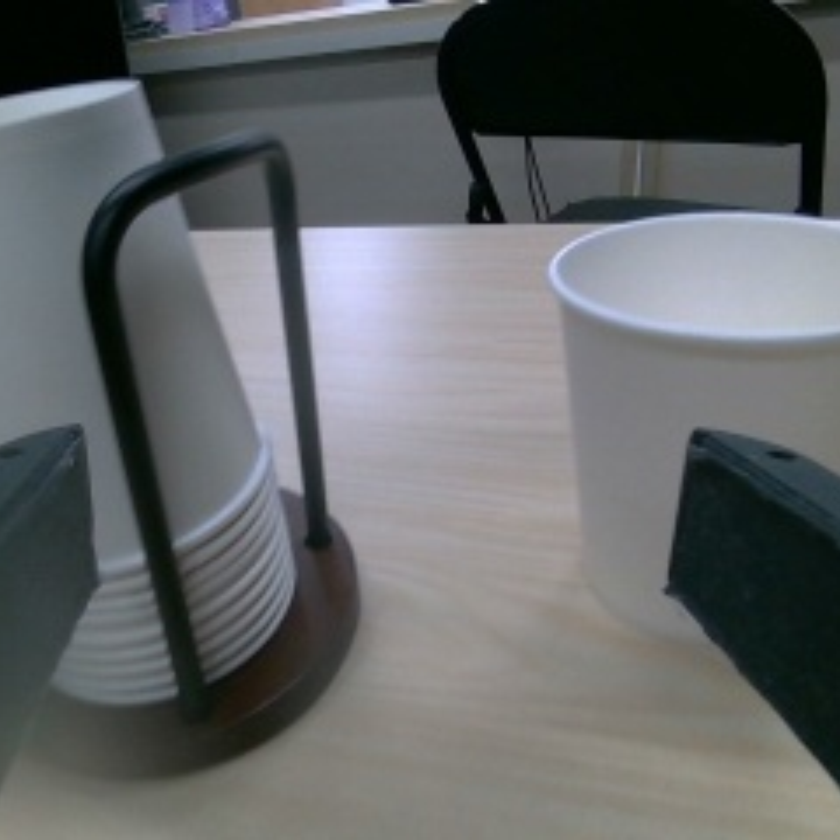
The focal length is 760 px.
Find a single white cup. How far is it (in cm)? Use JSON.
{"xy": [736, 397], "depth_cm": 15.0}
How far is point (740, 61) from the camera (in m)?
0.754
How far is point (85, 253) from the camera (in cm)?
12.9
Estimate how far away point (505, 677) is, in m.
0.191
